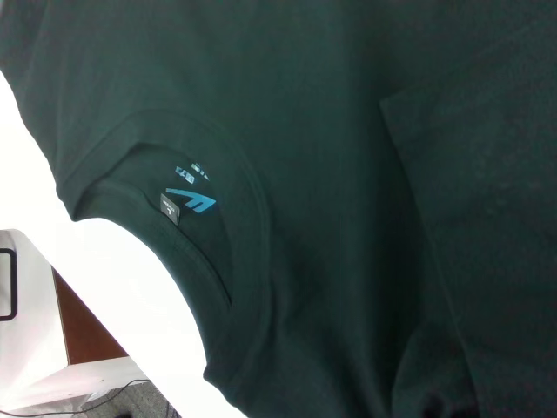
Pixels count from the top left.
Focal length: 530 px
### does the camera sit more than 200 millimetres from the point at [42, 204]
yes

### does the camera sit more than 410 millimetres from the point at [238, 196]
no

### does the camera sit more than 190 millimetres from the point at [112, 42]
yes

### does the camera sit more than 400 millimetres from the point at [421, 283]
no

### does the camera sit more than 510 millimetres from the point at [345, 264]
no

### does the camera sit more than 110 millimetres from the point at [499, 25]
yes

